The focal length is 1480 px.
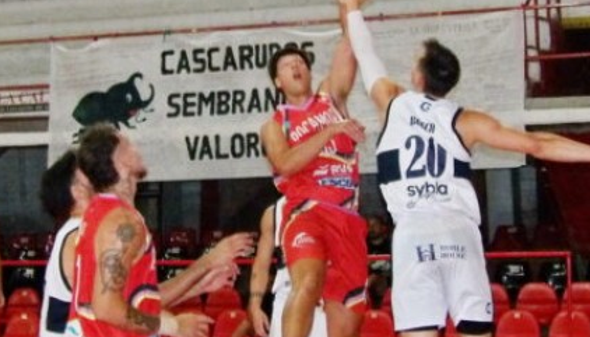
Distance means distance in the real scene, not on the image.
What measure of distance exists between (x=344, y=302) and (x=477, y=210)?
46.2 inches

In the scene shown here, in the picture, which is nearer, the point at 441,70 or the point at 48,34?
the point at 441,70

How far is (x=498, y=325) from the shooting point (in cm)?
1452

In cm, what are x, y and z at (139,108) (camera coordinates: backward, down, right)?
(-1609, -65, -170)

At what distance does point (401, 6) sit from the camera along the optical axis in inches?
729

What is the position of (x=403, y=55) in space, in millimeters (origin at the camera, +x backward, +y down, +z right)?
(-14763, -1131, 1082)

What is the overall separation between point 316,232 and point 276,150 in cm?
50

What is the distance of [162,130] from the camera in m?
16.0

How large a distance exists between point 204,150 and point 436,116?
880 cm

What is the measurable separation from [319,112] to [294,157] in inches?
21.5

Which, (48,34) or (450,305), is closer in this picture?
(450,305)

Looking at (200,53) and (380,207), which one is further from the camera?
(380,207)

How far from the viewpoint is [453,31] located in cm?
1459

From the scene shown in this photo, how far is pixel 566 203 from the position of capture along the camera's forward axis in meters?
16.4

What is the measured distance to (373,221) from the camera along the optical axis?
16579 mm

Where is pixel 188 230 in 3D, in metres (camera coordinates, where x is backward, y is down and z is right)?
(-19.30, 0.80, -1.39)

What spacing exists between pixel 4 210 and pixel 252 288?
14069 mm

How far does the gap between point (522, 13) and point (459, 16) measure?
0.76 m

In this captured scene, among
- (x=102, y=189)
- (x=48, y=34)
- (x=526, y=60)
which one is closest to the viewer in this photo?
(x=102, y=189)

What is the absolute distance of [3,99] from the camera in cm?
1820

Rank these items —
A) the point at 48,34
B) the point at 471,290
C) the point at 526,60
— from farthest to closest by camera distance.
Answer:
the point at 48,34, the point at 526,60, the point at 471,290

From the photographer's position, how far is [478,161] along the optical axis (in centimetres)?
1485

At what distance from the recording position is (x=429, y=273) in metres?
7.03
